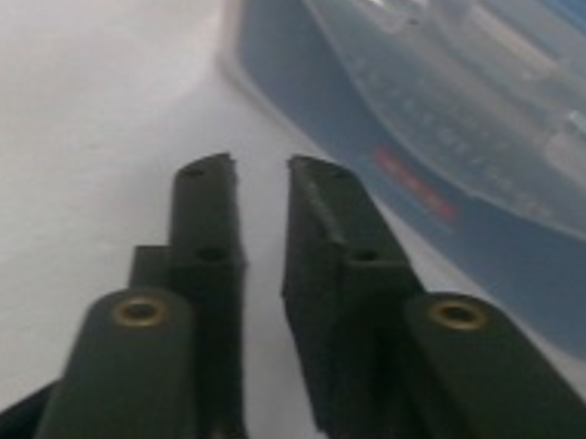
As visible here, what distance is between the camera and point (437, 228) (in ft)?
0.44

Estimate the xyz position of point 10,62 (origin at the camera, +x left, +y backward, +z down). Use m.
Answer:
(0.064, -0.144, -0.035)

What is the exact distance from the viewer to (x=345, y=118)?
0.14 meters

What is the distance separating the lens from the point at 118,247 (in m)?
0.13

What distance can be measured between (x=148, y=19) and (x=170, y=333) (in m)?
0.11

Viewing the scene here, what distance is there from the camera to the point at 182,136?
0.476 feet

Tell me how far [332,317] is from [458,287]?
5.6 cm

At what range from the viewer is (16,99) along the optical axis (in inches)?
5.53

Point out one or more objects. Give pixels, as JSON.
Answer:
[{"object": "container", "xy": [547, 124]}]

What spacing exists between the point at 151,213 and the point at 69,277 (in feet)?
0.07

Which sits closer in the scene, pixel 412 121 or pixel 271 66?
pixel 412 121

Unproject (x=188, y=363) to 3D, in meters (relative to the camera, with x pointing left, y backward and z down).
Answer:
(0.011, -0.068, 0.015)

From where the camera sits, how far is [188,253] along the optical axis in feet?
0.28

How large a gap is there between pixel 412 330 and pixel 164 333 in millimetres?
27

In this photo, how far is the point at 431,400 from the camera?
6.9cm

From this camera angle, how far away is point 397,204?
13.6 centimetres

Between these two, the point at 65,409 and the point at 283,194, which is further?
the point at 283,194

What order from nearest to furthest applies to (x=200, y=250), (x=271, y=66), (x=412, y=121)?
(x=200, y=250) → (x=412, y=121) → (x=271, y=66)
